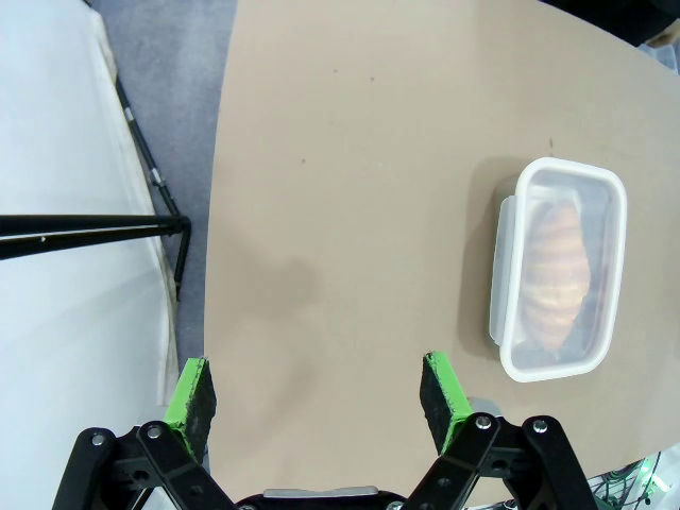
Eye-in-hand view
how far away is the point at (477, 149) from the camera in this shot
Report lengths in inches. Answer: It's about 13.1 in away.
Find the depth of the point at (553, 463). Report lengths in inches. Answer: Roughly 3.0 in.
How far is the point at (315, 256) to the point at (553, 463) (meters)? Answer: Around 0.269 m.
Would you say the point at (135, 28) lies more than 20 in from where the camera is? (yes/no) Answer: Yes
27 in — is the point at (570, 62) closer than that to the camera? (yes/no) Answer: Yes
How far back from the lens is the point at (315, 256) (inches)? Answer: Somewhere near 13.0 in.
